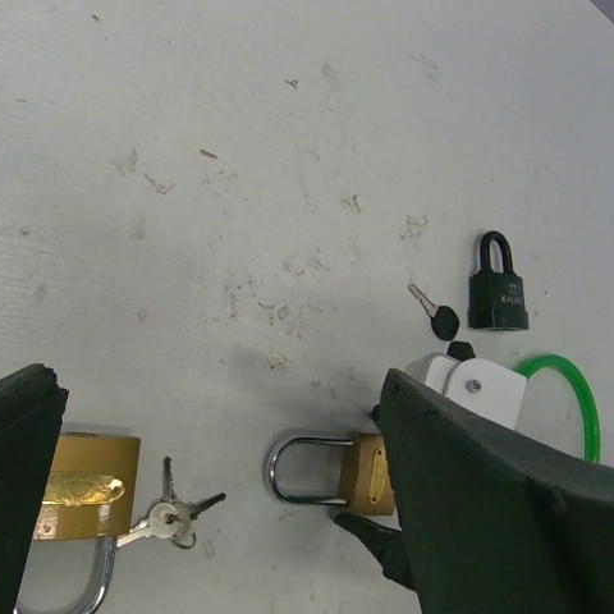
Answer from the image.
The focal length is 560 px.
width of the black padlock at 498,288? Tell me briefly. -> It's about 0.047 m across.
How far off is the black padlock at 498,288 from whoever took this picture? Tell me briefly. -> The camera is 0.467 m from the black padlock at 498,288.
